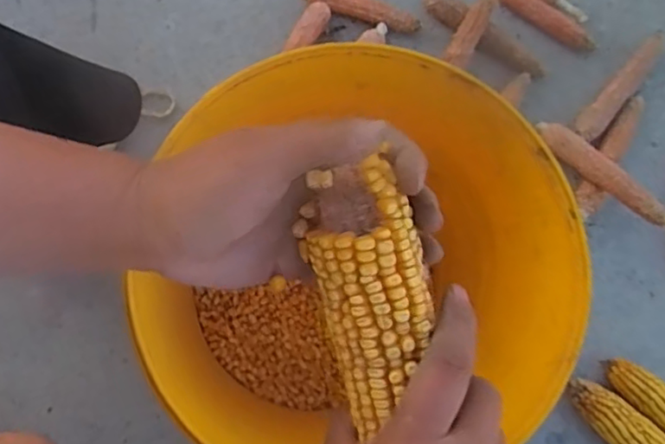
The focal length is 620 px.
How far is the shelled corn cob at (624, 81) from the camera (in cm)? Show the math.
Endpoints: (663, 38), (579, 135)
Physical span ≈ 16.0 cm
Span in pixels = √((663 - 579)² + (135 - 38)²) = 128 px
Distance = focal length × physical span / span in pixels = 620 × 16.0 / 128 = 77.5 cm
